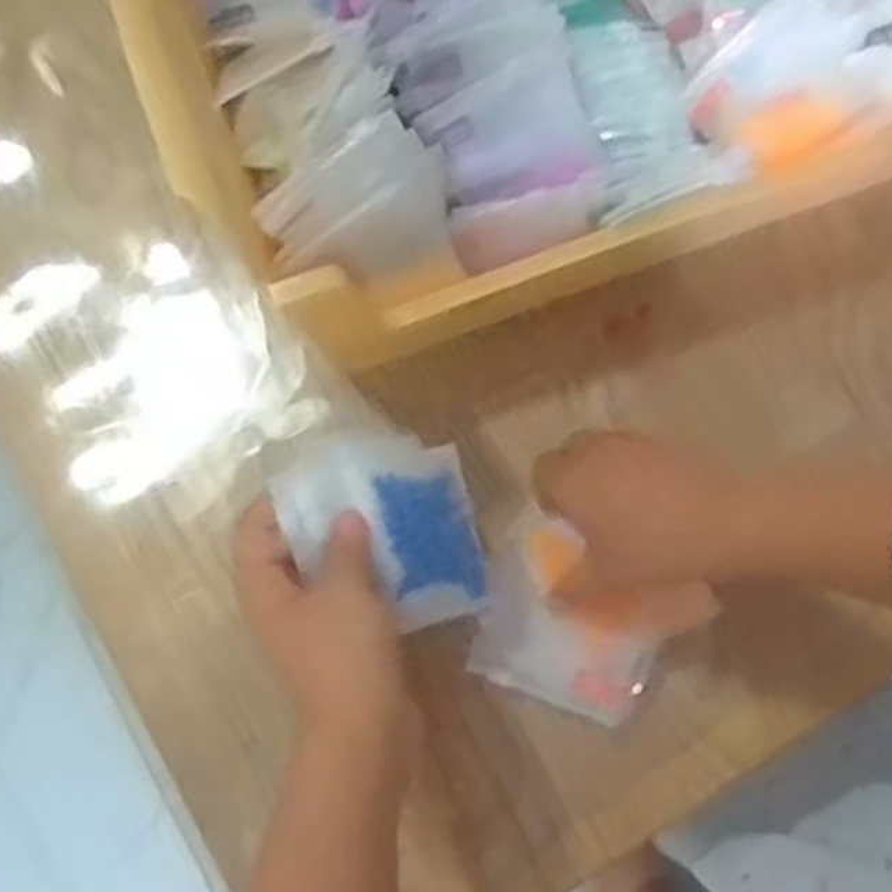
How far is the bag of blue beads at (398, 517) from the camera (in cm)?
51.9
